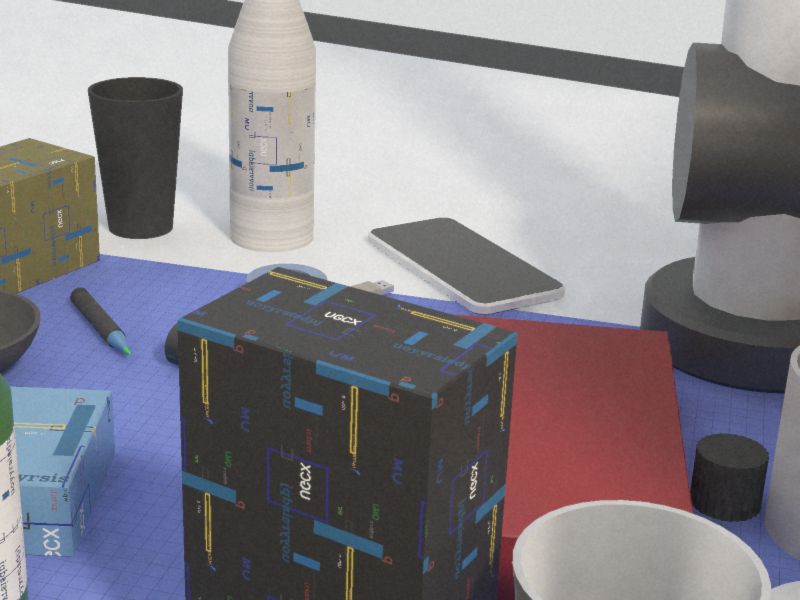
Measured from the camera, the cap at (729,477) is 0.674m away.
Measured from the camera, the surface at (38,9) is 1.669m away.
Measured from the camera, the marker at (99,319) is 0.845m away.
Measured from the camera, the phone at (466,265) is 0.953m away.
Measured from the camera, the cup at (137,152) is 0.967m away.
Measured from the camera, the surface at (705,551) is 0.508m away.
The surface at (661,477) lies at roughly 0.651m from the camera.
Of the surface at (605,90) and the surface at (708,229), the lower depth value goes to the surface at (708,229).
